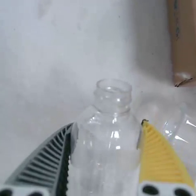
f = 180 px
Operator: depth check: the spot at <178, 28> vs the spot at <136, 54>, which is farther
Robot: It would be the spot at <136, 54>.
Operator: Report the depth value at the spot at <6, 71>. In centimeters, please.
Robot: Around 19.2cm.
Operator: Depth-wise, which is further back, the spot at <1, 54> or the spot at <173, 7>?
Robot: The spot at <1, 54> is further.
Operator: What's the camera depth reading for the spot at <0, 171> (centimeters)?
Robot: Approximately 18.1cm.
